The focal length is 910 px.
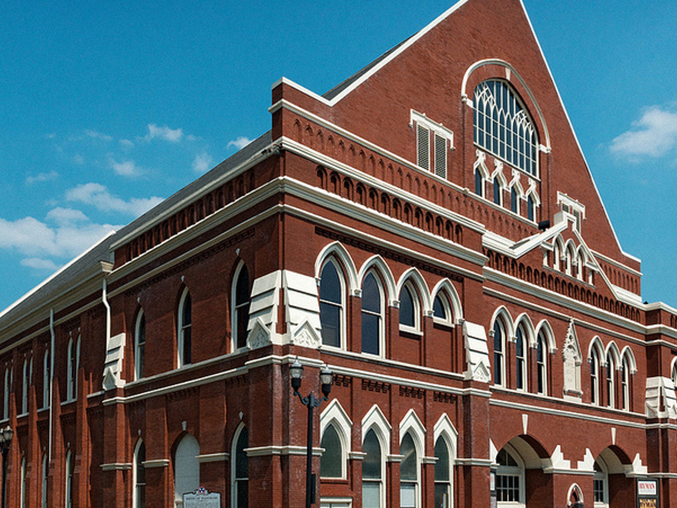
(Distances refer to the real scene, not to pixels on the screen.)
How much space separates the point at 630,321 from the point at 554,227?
5928 mm

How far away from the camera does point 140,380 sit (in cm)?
2669

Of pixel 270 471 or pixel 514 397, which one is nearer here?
pixel 270 471

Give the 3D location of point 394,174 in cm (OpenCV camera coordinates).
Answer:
(159, -226, 2582)

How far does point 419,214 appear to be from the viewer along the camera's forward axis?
25.5 metres

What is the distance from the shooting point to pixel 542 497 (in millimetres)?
30189

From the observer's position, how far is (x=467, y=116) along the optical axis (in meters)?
31.3

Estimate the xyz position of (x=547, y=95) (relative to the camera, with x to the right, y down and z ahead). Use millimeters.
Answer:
(8428, -6414, 36978)

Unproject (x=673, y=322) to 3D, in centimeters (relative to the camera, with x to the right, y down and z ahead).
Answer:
(1382, 284, 3785)

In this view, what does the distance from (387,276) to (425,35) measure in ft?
32.2

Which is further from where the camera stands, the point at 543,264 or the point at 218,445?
the point at 543,264

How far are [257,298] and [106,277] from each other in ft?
32.6

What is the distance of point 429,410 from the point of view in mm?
24420

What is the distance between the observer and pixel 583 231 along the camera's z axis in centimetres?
3755

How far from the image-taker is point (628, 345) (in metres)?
35.9

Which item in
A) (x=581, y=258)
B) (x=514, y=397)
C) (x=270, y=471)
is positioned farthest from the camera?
(x=581, y=258)

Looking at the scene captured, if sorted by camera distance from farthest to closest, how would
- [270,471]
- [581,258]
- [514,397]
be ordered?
[581,258] → [514,397] → [270,471]

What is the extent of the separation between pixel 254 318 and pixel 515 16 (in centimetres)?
2010

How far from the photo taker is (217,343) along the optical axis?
77.0 feet

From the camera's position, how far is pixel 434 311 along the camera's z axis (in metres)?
25.5

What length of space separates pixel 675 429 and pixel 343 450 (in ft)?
62.6

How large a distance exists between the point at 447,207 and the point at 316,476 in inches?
422

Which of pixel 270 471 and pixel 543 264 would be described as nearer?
pixel 270 471
